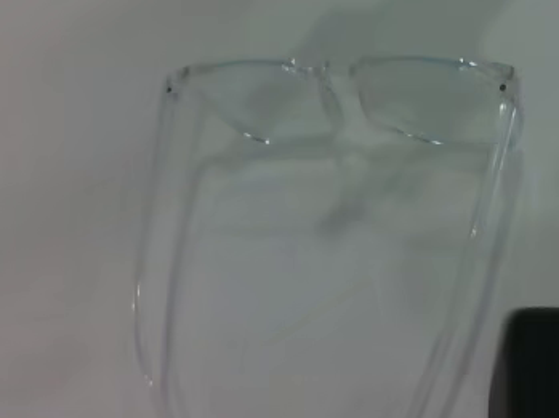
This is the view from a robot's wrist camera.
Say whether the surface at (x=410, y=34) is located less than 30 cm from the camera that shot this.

Nope.

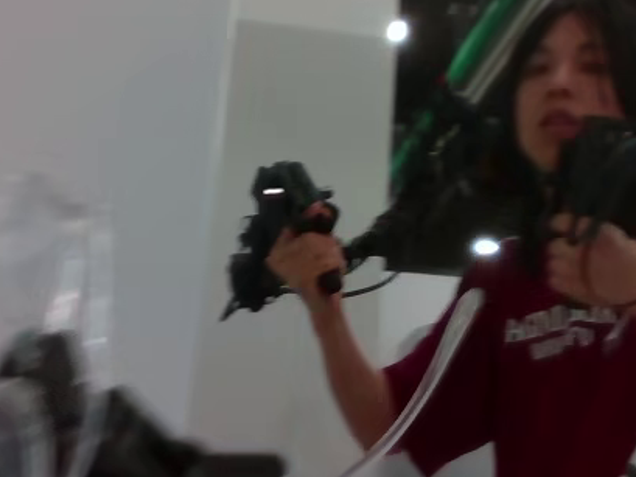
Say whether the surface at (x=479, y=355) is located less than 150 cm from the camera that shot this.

Yep.

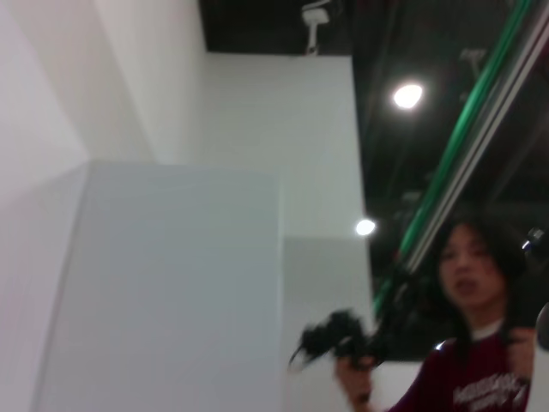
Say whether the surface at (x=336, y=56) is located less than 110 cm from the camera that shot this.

Nope.

